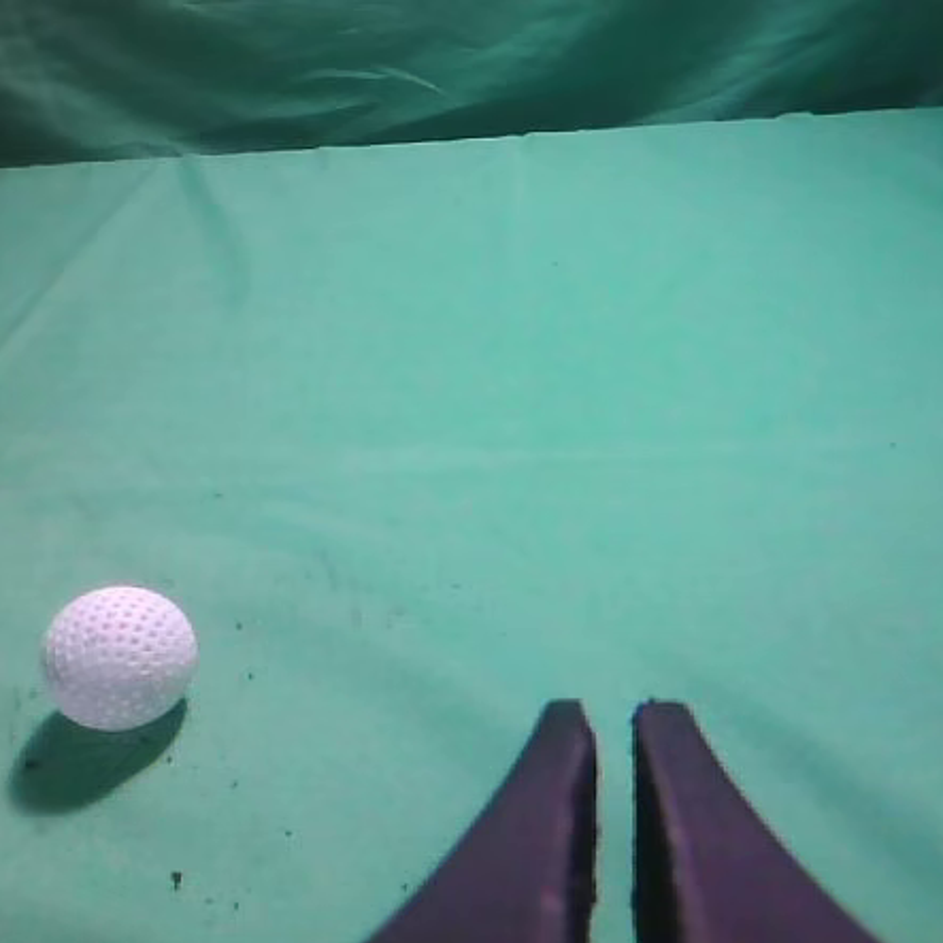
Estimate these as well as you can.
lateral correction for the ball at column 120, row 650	Left
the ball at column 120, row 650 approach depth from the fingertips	132 mm
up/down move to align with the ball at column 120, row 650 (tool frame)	81 mm down
